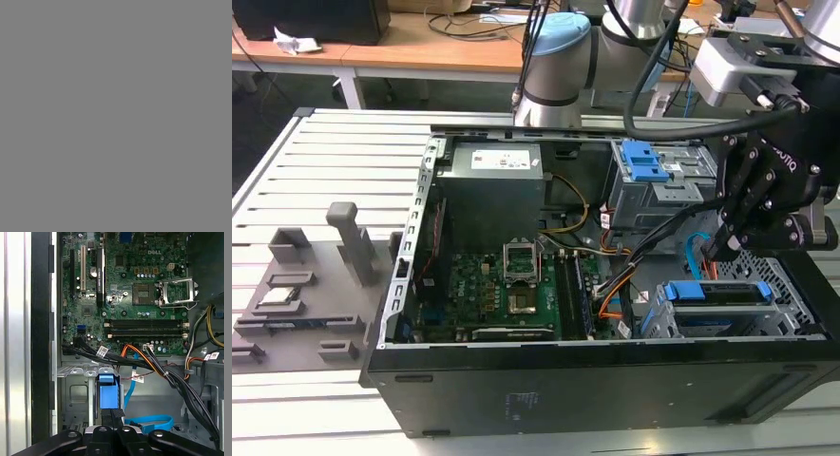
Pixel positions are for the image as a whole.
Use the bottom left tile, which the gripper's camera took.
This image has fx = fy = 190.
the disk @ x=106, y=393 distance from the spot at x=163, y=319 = 20.7 cm
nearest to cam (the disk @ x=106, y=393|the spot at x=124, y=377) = the disk @ x=106, y=393
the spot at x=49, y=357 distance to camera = 19.5 cm
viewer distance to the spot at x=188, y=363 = 34.9 cm
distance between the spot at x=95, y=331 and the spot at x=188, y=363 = 18.2 cm
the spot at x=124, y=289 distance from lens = 36.3 cm
